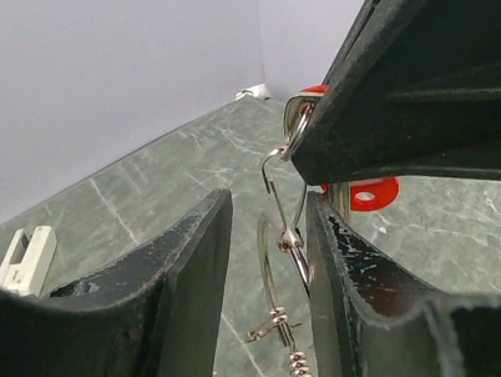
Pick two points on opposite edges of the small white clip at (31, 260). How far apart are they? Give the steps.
Physical size ≈ 4.4 cm
Endpoints: (8, 252), (49, 266)
Size in the image = sqrt((49 - 8)^2 + (266 - 252)^2) = 43 px
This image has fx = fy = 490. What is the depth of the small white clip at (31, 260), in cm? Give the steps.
Depth = focal length * physical size / size in the image = 490 * 4.4 / 43 = 50.1 cm
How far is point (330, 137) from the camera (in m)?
0.12
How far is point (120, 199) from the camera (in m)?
0.63
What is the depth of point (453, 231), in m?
0.54
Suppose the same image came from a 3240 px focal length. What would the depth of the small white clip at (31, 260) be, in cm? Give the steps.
Depth = focal length * physical size / size in the image = 3240 * 4.4 / 43 = 331.5 cm
